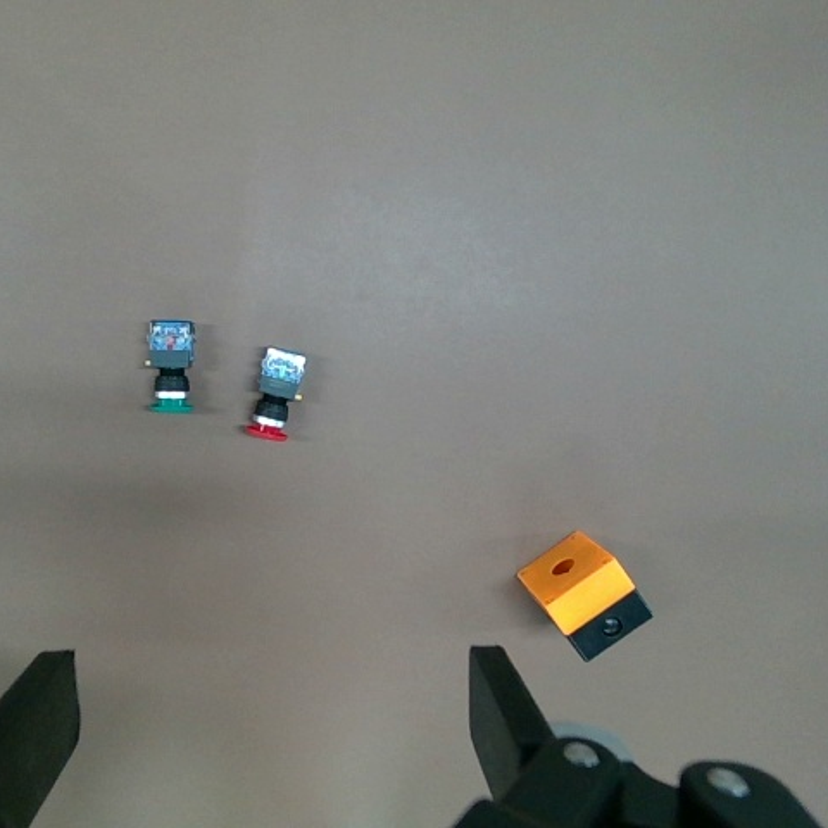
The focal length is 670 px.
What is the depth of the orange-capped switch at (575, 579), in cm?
55.2
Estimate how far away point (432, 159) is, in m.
0.566
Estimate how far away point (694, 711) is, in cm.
65.6
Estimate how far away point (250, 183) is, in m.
0.564
